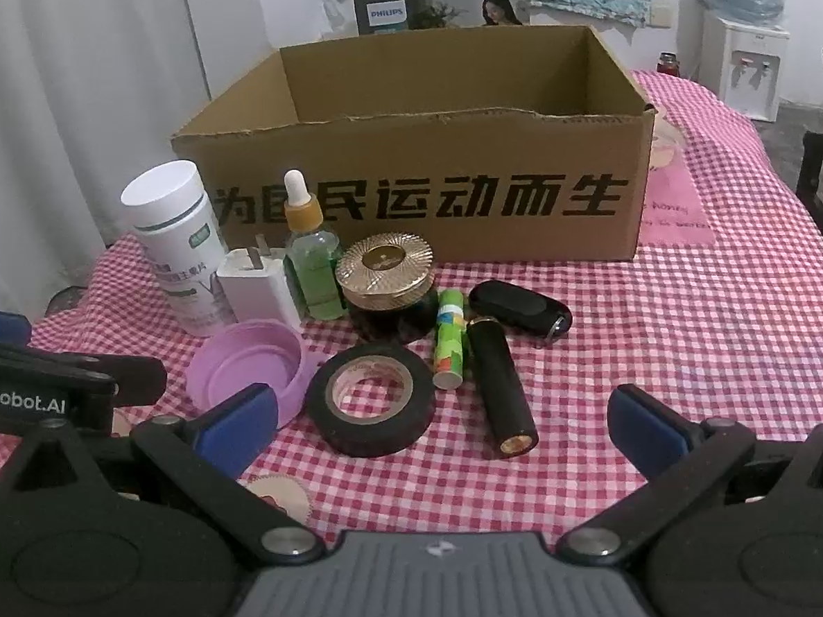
The black tube measures 22mm across.
The straight-line distance between the black tape roll at [374, 399] and the black tube at [502, 392] is 69mm.
From where the picture was taken, the black tube is about 245mm away.
The picture puts the black tape roll at a depth of 268mm.
